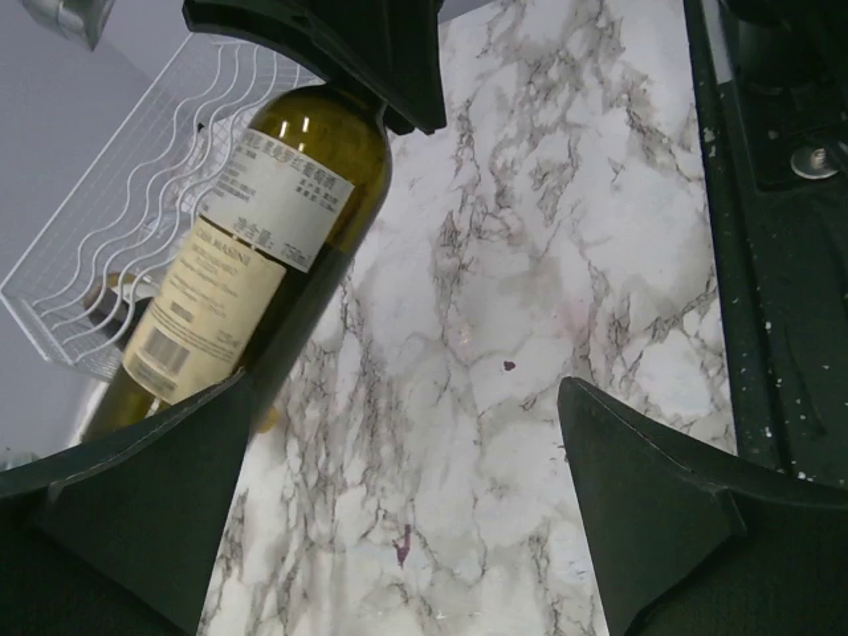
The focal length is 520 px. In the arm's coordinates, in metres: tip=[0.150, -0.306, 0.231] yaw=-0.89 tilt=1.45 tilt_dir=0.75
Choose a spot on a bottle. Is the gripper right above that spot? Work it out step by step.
Bottle: at (286, 215)
Spot straight below the gripper: (598, 520)
Offset right in the image ≈ -0.062 m
Offset up in the image ≈ 0.098 m
Image right, in the arm's axes = (cos(yaw), sin(yaw)) = (cos(-0.89), sin(-0.89)) = (0.629, -0.777)
Image up, in the arm's axes = (-sin(yaw), cos(yaw)) = (0.777, 0.629)
Move = offset right × image right + offset up × image up = -0.062 × (0.629, -0.777) + 0.098 × (0.777, 0.629) = (0.037, 0.110) m
Target = tip + move = (0.150, -0.306) + (0.037, 0.110) = (0.187, -0.196) m
Length of the move = √(0.037² + 0.110²) = 0.116 m
Lined up (within 0.02 m)? 0.116 ≥ 0.02, so no
